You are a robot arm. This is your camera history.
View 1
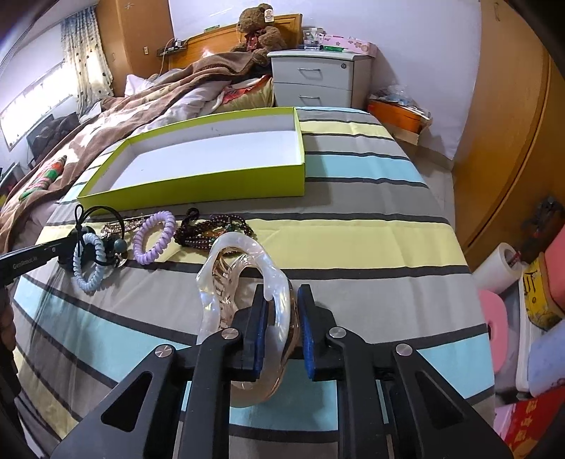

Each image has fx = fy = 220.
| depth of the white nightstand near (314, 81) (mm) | 753 |
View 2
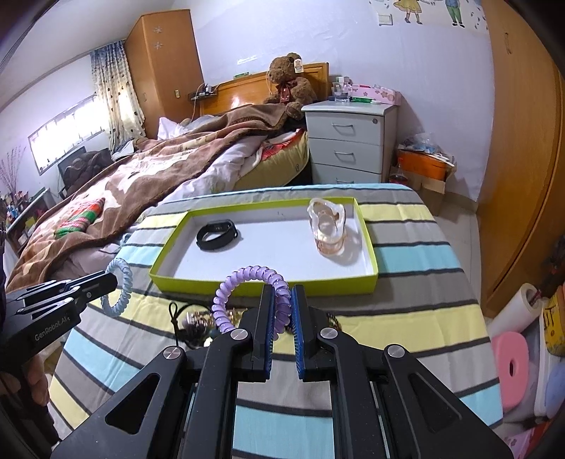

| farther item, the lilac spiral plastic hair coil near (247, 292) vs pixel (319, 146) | pixel (319, 146) |
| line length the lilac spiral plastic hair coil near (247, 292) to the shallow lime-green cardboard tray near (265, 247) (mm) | 81 |
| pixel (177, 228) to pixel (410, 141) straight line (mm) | 1252 |
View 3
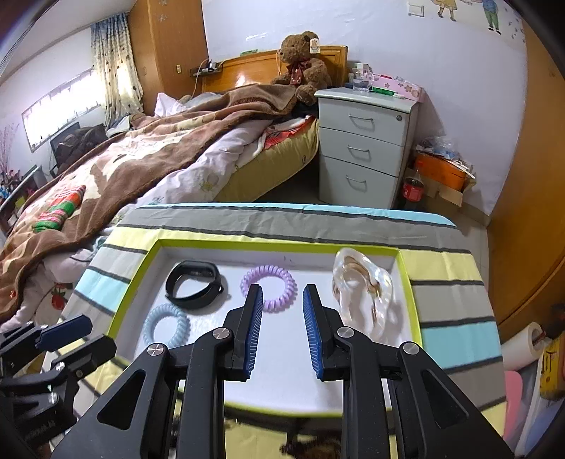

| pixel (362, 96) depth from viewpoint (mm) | 674 |
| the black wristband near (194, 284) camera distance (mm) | 221 |
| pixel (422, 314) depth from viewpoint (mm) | 173 |
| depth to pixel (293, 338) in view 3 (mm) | 173 |
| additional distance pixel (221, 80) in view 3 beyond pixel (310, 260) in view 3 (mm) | 1250 |
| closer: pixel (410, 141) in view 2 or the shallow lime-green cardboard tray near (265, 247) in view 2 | shallow lime-green cardboard tray near (265, 247) in view 2 |
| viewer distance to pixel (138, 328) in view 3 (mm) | 180 |
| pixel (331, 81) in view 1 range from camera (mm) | 719 |
